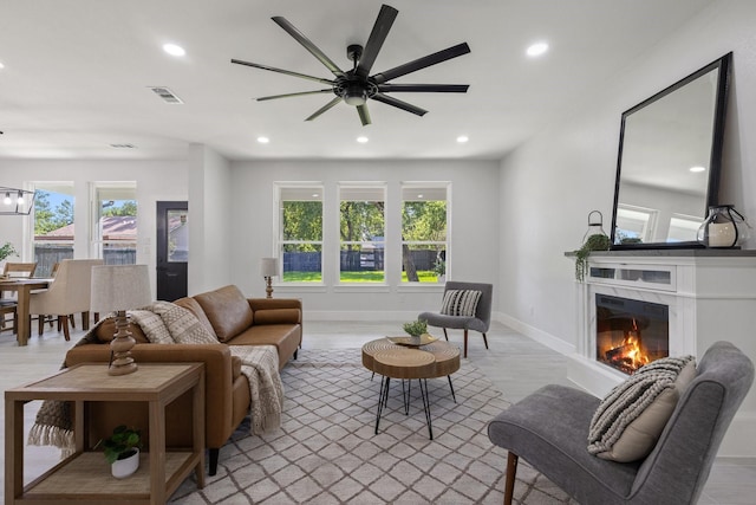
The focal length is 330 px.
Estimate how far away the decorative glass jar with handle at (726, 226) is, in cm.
202.0
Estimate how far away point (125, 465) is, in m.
1.507
